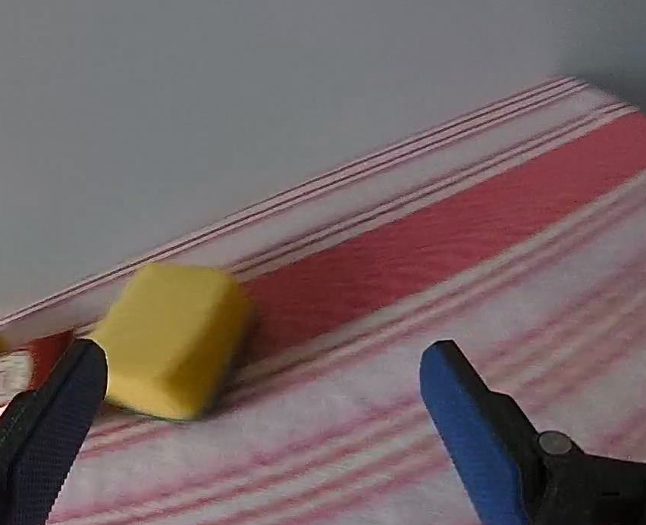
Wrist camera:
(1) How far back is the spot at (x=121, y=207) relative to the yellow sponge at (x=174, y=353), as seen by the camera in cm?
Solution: 9.3 cm
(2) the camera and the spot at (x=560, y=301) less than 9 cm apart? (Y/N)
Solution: N
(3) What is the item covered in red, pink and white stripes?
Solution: It is a striped cloth, like a tablecloth.
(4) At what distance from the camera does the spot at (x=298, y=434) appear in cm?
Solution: 16.0 cm
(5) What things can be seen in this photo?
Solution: A yellow sponge, a striped red and white cloth, part of a red object at the left edge, a grey background surface, and two gripper fingers are in view.
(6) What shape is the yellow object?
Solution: It is a rectangular block with rounded edges.
